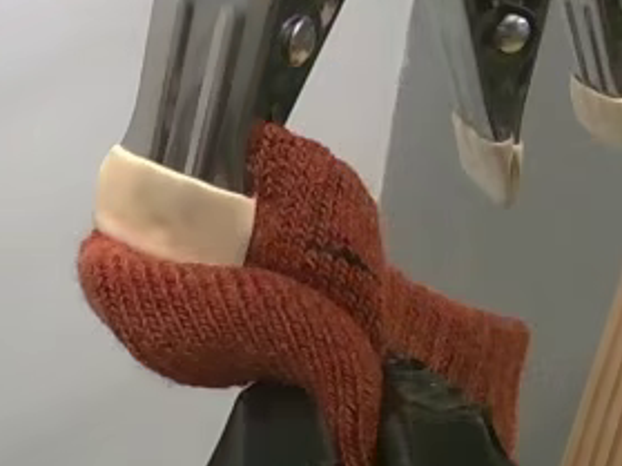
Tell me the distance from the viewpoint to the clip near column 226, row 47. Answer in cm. 8.8 centimeters
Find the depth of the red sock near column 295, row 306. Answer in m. 0.081 meters
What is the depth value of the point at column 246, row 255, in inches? 3.4 inches
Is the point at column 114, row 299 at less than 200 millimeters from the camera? yes
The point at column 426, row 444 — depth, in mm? 72 millimeters
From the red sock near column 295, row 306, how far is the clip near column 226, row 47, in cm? 2.7 centimeters
